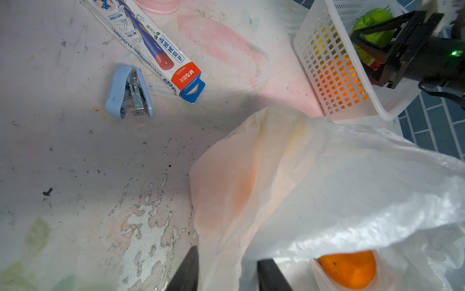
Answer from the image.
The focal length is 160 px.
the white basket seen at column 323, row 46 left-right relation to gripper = Right
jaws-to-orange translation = 179 mm to the right; 153 mm down; 77 mm forward
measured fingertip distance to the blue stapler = 208 mm
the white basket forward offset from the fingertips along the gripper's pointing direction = 309 mm
